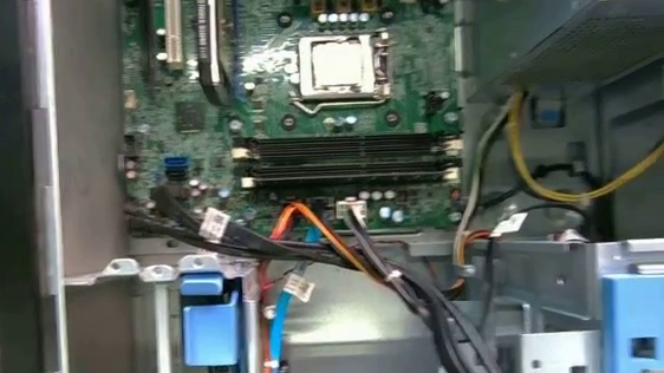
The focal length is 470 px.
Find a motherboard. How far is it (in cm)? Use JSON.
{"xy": [284, 82], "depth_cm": 33.8}
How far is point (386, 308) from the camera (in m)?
0.359
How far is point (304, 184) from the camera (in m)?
0.329
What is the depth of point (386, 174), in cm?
31.2
